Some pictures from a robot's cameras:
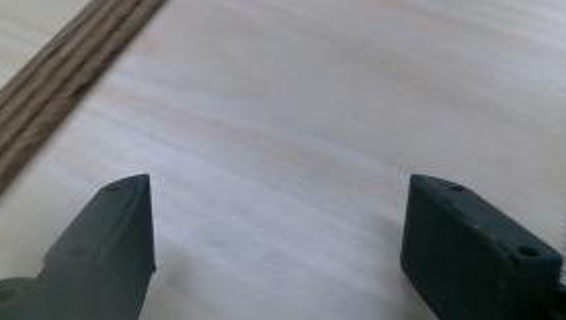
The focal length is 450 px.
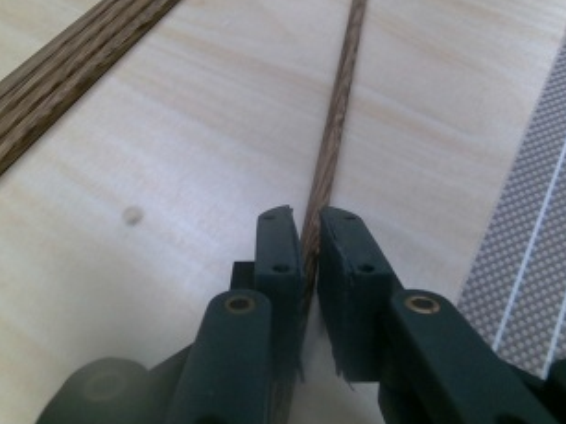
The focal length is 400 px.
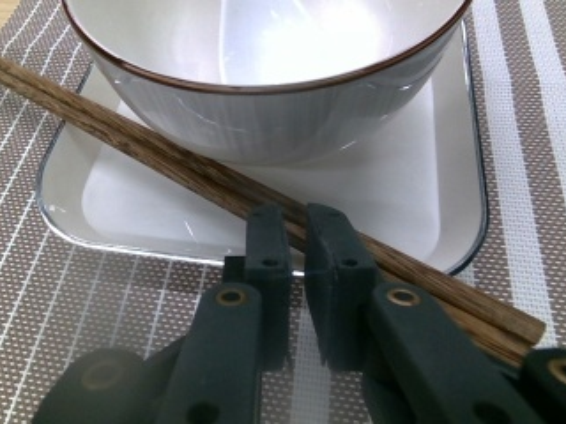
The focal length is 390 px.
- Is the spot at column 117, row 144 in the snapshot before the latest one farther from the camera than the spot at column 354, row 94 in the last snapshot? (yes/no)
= Yes.
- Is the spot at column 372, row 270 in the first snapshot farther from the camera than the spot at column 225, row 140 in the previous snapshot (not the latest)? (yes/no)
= No.
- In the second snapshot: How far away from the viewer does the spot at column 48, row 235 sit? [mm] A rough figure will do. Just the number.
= 117
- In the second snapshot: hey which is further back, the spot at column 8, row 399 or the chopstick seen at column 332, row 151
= chopstick seen at column 332, row 151
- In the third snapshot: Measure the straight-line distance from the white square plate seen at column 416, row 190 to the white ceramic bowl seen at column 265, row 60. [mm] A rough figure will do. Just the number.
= 72
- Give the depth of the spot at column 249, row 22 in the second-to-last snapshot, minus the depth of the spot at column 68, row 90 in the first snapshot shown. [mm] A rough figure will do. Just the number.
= 22
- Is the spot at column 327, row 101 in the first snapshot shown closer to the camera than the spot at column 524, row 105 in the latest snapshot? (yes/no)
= Yes.
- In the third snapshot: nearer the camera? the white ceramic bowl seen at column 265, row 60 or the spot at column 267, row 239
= spot at column 267, row 239
